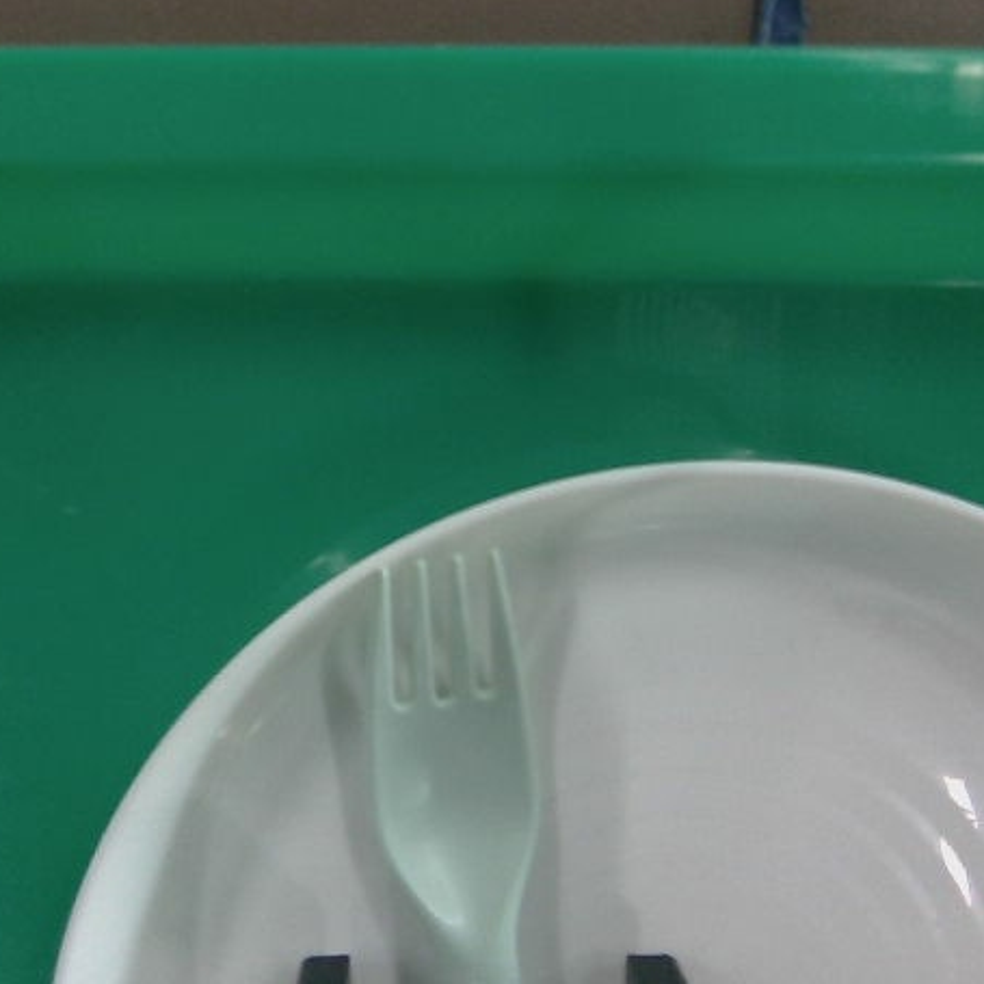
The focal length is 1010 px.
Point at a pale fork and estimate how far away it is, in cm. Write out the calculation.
Pixel: (455, 801)
Endpoints: (369, 777), (531, 763)
Size in pixels = √((531 - 369)² + (777 - 763)²) = 163 px
Real size ≈ 2.4 cm
Depth = focal length · real size / size in pixels = 1010 · 2.4 / 163 = 14.9 cm
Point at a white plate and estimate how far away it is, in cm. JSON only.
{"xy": [805, 703], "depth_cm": 15.1}
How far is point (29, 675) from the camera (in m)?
0.156
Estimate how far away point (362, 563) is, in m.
0.142
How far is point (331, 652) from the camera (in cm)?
14.5
